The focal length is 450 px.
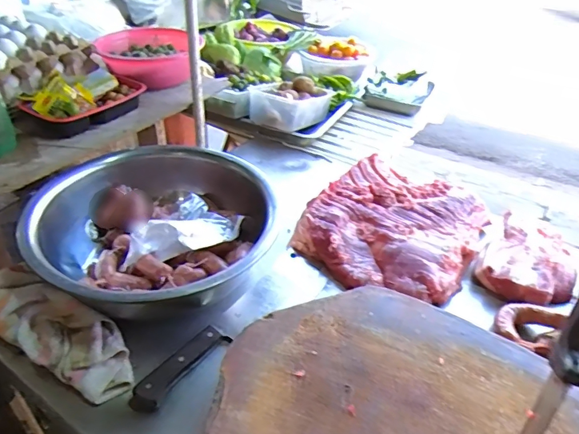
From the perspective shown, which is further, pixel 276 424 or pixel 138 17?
pixel 138 17

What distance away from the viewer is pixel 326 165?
109.1 cm

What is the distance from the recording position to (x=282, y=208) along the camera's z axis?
3.387ft

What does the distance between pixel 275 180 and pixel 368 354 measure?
57.7cm

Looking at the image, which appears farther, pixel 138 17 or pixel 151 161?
pixel 138 17

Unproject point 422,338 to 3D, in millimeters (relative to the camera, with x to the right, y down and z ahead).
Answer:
(164, 150, 557)

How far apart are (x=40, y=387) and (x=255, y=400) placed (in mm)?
314

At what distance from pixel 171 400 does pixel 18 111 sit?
611 mm

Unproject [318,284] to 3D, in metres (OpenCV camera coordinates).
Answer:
(0.048, 0.113, 0.755)

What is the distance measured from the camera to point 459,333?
22.44 inches

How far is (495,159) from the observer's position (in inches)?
105.37

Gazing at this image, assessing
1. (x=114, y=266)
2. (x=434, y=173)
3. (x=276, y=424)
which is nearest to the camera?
(x=276, y=424)

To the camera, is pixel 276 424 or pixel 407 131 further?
pixel 407 131

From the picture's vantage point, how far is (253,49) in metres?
1.39

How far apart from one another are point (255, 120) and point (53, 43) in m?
0.46

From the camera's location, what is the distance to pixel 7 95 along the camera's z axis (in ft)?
2.72

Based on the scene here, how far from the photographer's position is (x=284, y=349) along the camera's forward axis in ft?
1.76

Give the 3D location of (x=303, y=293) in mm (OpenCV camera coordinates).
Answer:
(23, 125, 739)

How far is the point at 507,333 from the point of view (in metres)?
0.65

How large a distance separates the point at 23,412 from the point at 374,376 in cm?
65.0

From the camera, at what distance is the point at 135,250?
668mm

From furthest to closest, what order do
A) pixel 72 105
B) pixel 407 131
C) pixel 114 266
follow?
pixel 407 131 → pixel 72 105 → pixel 114 266

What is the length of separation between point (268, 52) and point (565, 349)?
1241 mm
